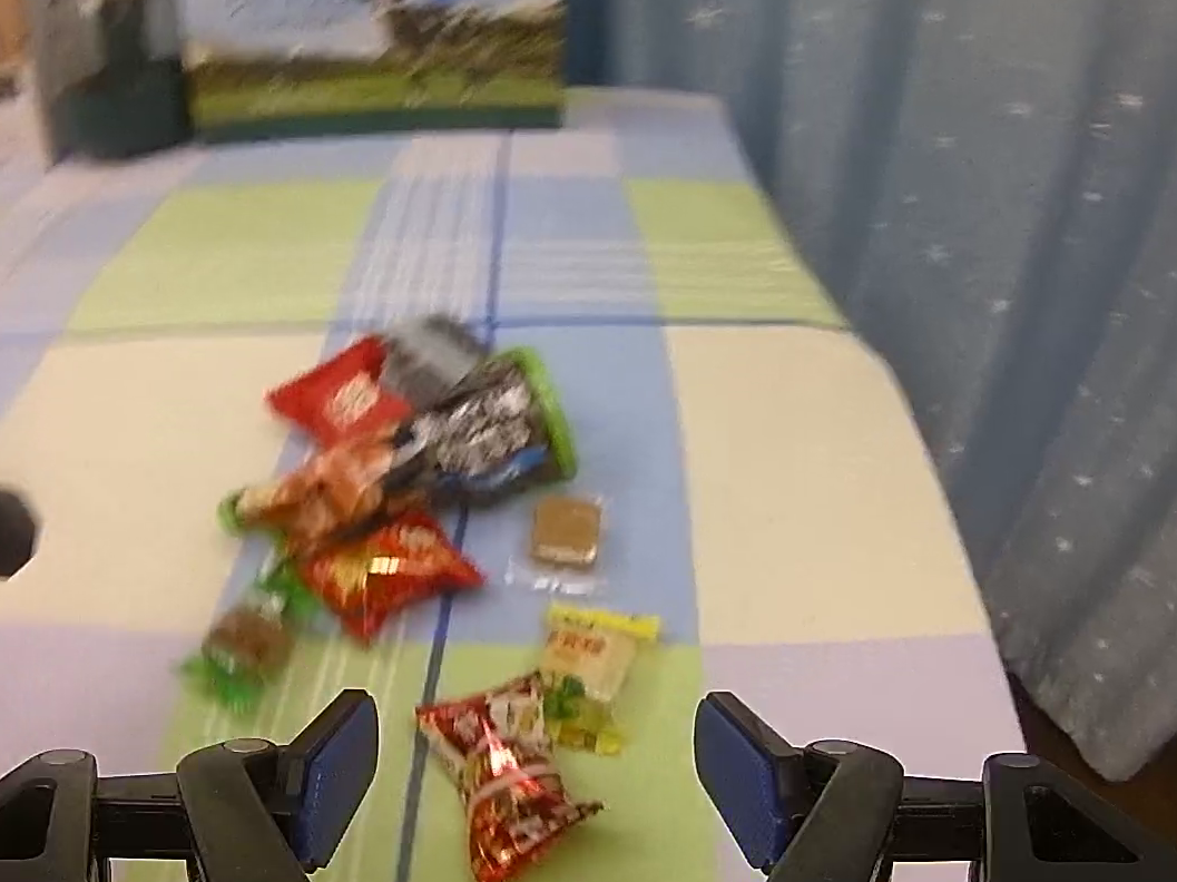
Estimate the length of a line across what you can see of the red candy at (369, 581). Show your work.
Actual span ≈ 4.3 cm
Endpoints: (325, 604), (450, 541)
Apparent span = √((450 - 325)² + (604 - 541)²) = 140 px
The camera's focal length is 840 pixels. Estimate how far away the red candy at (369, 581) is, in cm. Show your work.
Distance from the camera = focal length × actual span / apparent span = 840 × 4.3 / 140 = 25.8 cm
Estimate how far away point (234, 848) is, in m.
0.071
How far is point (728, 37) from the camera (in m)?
0.650
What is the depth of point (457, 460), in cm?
26.2
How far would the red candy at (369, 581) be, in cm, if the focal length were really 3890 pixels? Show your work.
Distance from the camera = focal length × actual span / apparent span = 3890 × 4.3 / 140 = 119.5 cm
